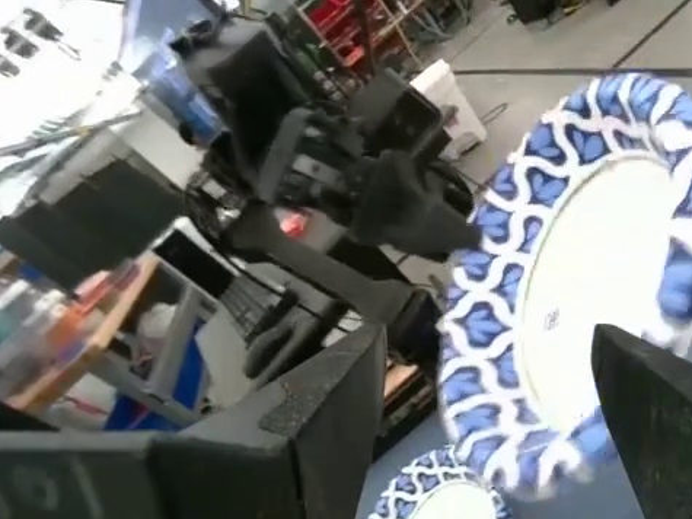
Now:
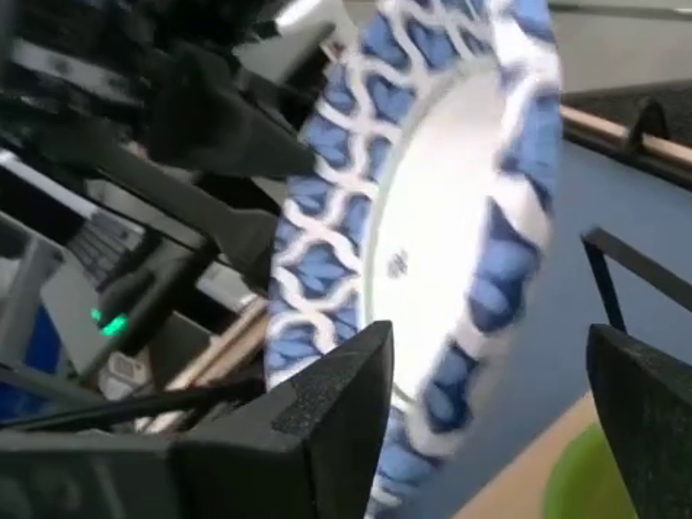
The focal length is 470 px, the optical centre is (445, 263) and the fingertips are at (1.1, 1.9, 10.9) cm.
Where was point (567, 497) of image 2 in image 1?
out of view
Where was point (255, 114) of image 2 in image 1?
[435, 200]
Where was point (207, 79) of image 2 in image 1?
[402, 175]
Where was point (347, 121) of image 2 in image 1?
[509, 205]
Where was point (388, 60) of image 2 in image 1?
[547, 157]
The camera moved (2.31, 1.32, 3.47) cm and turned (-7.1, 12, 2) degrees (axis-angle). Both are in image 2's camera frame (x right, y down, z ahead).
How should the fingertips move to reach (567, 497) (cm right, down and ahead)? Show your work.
Match in image 1: out of view, so can't triangulate
Depth by eye: about 25.5 cm
Right of the camera: about 6.7 cm
Down from the camera: about 12.9 cm
Offset = (right, down, depth) - fingertips = (6.7, 12.9, 25.5) - (1.1, 1.9, 10.9) = (5.6, 11.0, 14.6) cm
Between the fingers? no
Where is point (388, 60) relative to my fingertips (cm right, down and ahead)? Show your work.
Match in image 1: (547, 157)
Lens distortion: small
Without the rotation = (547, 157) rotated by (7.1, -12, -2) degrees = (444, 95)
Parallax in x = 444 - 388 = 56 px
Pixels from centre = 444 - 445 = -1 px
Depth = (focal length * move right - pixels from centre * move ahead) / parallax = (470 * 2.31 - (-1) * 3.47) / 56 = (1085.7 - (-3.47)) / 56 = 1089.17 / 56 = 19.4 cm
Right of the camera = (x - centre x) * depth / focal length = (388 - 445) * 19.4 / 470 = -2.4 cm
Down from the camera = (y - centre y) * depth / focal length = (60 - 263) * 19.4 / 470 = -8.4 cm
Offset = (right, down, depth) - fingertips = (-2.4, -8.4, 19.4) - (1.1, 1.9, 10.9) = (-3.5, -10.3, 8.5) cm
Between the fingers? no
